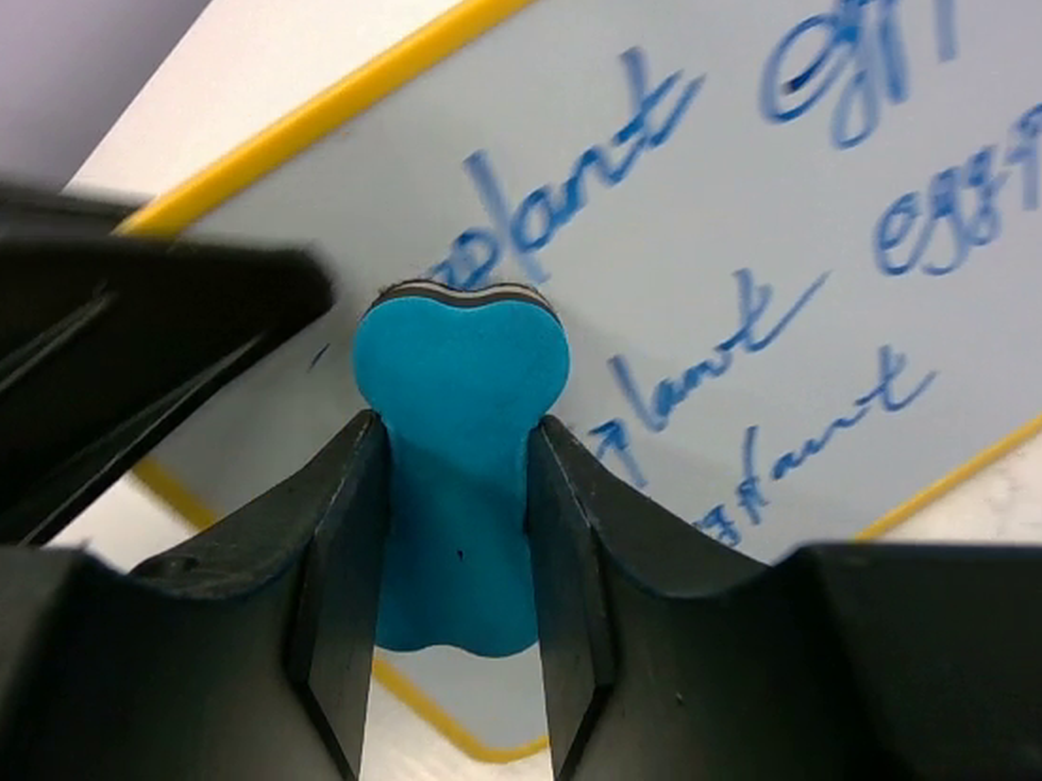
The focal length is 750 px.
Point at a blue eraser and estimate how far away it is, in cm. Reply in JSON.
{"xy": [459, 370], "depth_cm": 13.2}
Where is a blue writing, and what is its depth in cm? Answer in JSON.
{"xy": [908, 219], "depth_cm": 17.4}
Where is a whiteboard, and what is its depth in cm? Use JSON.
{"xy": [761, 144], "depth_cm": 15.3}
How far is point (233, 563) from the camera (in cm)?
7.5
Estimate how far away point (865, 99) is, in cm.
15.6
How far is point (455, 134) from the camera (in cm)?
13.3
